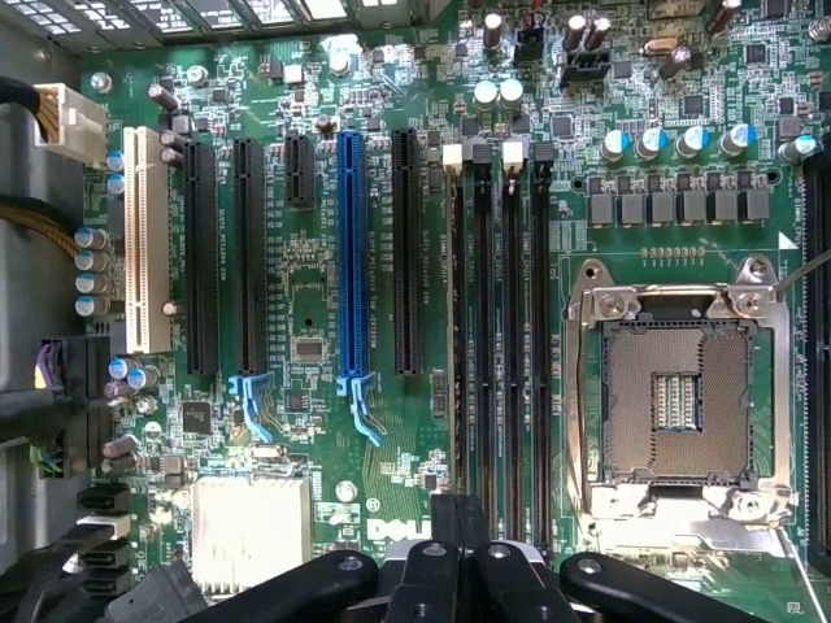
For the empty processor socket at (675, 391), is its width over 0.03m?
Yes.
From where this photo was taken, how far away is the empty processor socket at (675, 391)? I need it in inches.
7.2
